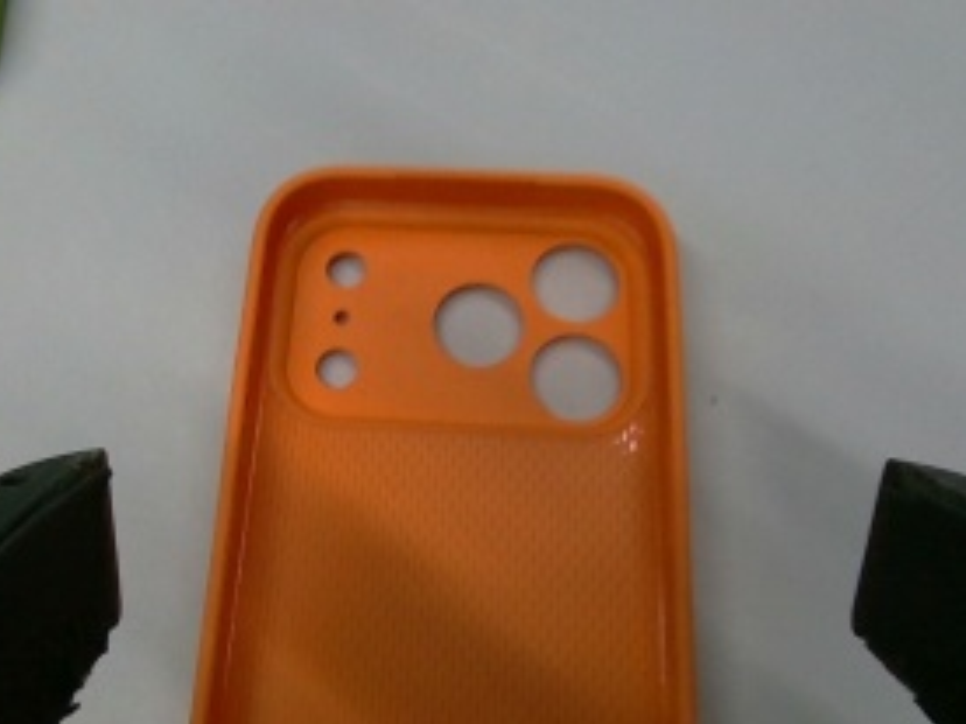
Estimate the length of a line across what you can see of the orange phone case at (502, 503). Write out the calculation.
Physical span ≈ 7.8 cm
Edges: (218, 503), (687, 503)
Span in the image = 687 - 218 = 469 px
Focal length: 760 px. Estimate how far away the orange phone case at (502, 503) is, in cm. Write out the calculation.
Distance from the camera = focal length * physical span / span in the image = 760 * 7.8 / 469 = 12.6 cm
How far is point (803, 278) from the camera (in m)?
0.142
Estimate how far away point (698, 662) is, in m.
0.122
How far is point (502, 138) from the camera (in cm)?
15.4
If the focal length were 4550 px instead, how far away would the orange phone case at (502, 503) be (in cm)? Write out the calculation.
Distance from the camera = focal length * physical span / span in the image = 4550 * 7.8 / 469 = 75.7 cm
